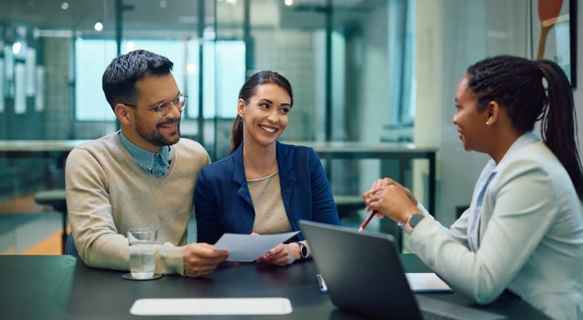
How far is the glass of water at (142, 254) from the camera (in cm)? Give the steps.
Endpoints: (141, 228), (144, 279)
Physical size ~ 12.5 cm
Apparent size = sqrt((144 - 141)**2 + (279 - 228)**2) = 51 px
Focal length ~ 680 px
Depth = focal length * physical size / apparent size = 680 * 12.5 / 51 = 166.7 cm
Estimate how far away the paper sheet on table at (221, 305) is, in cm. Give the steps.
Endpoints: (131, 306), (292, 306)
Physical size ~ 33.3 cm
Apparent size = 292 - 131 = 161 px
Depth = focal length * physical size / apparent size = 680 * 33.3 / 161 = 140.6 cm
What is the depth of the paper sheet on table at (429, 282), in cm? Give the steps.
Endpoints: (405, 273), (452, 291)
Physical size ~ 11.6 cm
Apparent size = sqrt((452 - 405)**2 + (291 - 273)**2) = 50 px
Depth = focal length * physical size / apparent size = 680 * 11.6 / 50 = 157.8 cm
